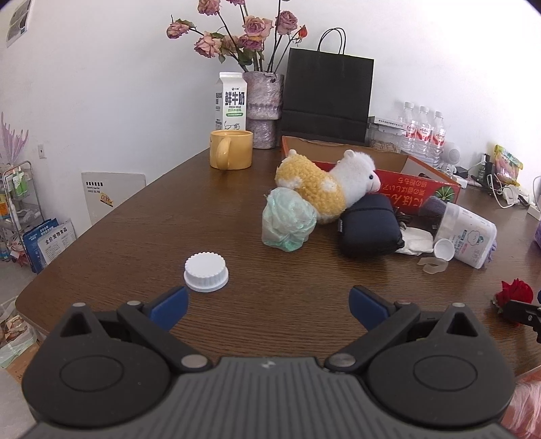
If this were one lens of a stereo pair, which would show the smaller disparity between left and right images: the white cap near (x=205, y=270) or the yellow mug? The yellow mug
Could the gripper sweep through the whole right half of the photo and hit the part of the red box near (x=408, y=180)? Yes
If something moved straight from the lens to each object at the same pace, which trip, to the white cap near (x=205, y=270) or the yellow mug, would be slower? The yellow mug
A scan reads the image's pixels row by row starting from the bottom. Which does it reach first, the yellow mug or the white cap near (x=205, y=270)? The white cap
